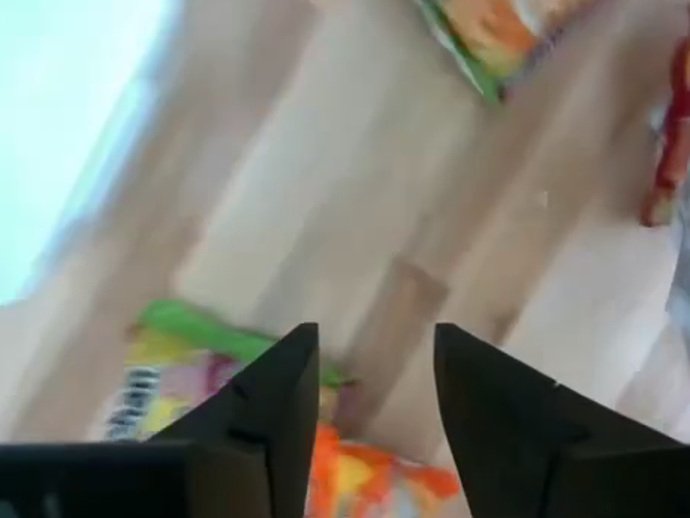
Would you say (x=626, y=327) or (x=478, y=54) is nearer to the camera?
(x=478, y=54)

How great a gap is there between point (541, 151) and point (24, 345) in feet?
0.93

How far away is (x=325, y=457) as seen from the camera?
7.87 inches

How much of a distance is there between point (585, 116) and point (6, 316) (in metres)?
0.32

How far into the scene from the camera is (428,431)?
0.27 meters

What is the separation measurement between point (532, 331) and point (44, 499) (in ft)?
0.90

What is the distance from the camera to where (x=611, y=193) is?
0.28m

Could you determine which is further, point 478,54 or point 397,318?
point 397,318

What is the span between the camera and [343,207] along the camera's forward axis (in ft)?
0.82

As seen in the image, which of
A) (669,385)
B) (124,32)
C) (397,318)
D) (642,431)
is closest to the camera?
(642,431)

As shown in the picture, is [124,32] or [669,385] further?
[669,385]

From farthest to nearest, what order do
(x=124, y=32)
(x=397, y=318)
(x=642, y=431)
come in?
(x=397, y=318)
(x=124, y=32)
(x=642, y=431)

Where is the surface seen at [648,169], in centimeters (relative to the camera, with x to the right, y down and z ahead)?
(17.2, -5.0, 27.7)

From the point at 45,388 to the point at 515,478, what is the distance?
241mm

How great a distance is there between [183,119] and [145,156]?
2.5 centimetres

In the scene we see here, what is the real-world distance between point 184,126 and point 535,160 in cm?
18.3

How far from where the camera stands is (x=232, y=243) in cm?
24.2

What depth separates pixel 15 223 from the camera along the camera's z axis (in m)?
0.22

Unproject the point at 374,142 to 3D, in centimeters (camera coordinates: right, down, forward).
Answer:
(1.5, -5.9, 24.8)

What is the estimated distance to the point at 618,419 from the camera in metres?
0.07

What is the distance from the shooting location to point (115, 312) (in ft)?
0.77

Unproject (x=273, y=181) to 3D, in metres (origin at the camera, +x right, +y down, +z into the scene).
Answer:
(-0.036, -0.038, 0.241)

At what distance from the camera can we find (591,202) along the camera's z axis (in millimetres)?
274
